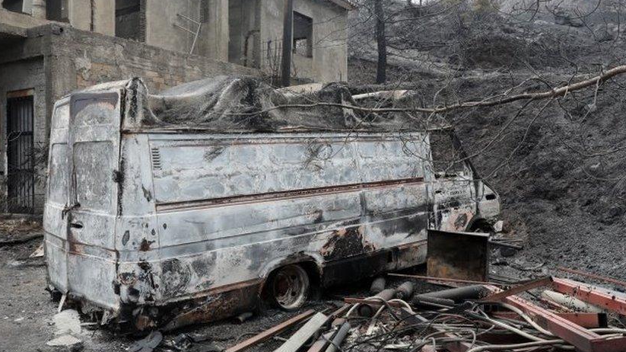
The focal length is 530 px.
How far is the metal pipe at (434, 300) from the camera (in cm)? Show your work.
Edge pixels: (414, 297), (455, 304)
Actual size ≈ 40.1 cm
Size in pixels = √((455 − 414)² + (304 − 297)²) = 42 px
Distance from the camera = focal length × actual size / size in pixels = 530 × 40.1 / 42 = 506.0 cm
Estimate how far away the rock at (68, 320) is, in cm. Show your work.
Edge pixels: (51, 321), (80, 321)
Actual size ≈ 28.3 cm
Size in pixels = 80 − 51 = 29 px
Distance from the camera = focal length × actual size / size in pixels = 530 × 28.3 / 29 = 517.2 cm
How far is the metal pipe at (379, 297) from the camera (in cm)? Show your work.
Edge pixels: (360, 316), (392, 288)
Actual size ≈ 43.5 cm
Size in pixels = √((392 − 360)² + (316 − 288)²) = 43 px
Distance from the camera = focal length × actual size / size in pixels = 530 × 43.5 / 43 = 536.2 cm
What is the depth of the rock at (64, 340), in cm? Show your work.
Edge pixels: (47, 341), (82, 341)
Actual size ≈ 32.1 cm
Size in pixels = 82 − 47 = 35 px
Distance from the camera = focal length × actual size / size in pixels = 530 × 32.1 / 35 = 486.1 cm
